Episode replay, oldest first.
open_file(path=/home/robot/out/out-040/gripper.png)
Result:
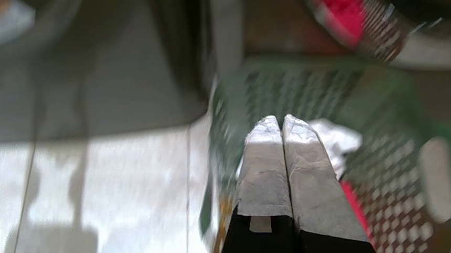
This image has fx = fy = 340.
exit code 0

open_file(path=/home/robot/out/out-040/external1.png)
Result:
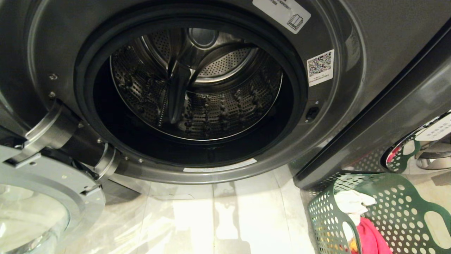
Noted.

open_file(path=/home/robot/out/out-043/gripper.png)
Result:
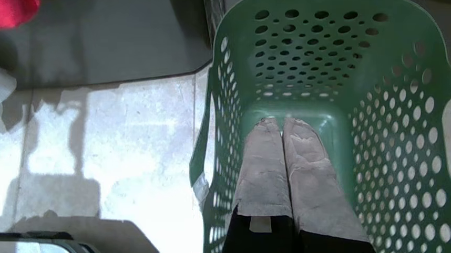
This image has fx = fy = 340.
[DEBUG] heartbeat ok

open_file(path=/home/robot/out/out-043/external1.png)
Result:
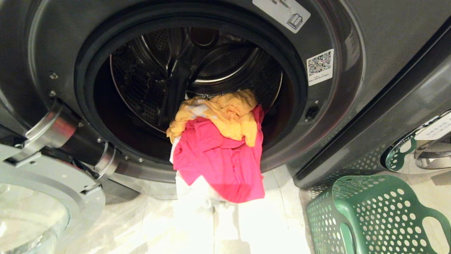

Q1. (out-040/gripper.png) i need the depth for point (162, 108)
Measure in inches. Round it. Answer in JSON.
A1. {"result_in": 27}

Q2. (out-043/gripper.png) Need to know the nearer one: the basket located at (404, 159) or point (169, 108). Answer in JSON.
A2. {"result": "basket located at (404, 159)"}

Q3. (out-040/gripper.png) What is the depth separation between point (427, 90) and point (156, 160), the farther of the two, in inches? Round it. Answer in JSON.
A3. {"result_in": 8}

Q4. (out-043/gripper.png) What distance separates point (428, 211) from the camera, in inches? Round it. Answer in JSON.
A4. {"result_in": 15}

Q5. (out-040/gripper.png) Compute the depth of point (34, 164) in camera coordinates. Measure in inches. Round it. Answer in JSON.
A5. {"result_in": 30}

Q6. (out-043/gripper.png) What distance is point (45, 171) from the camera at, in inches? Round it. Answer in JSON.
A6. {"result_in": 27}

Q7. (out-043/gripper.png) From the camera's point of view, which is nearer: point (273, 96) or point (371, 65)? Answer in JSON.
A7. {"result": "point (371, 65)"}

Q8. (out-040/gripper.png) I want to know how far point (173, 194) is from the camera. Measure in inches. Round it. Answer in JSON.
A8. {"result_in": 29}

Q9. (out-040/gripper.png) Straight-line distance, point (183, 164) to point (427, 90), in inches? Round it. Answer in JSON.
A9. {"result_in": 20}

